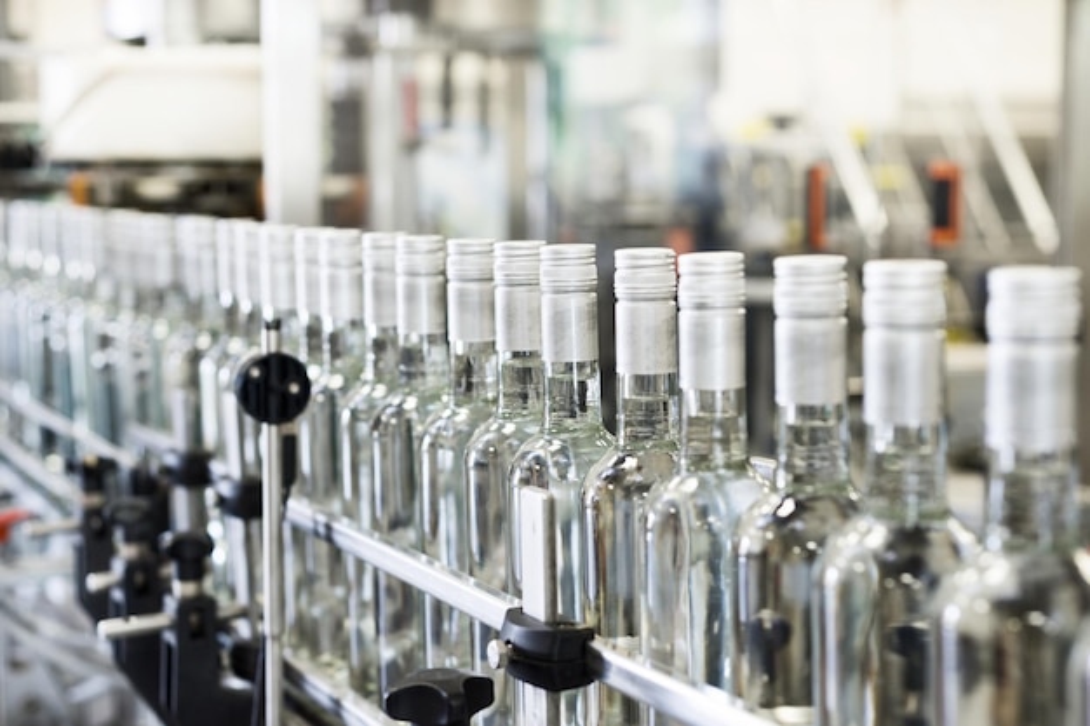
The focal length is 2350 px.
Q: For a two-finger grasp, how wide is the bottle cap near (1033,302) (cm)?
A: Around 3.3 centimeters
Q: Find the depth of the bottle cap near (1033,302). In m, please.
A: Around 0.833 meters
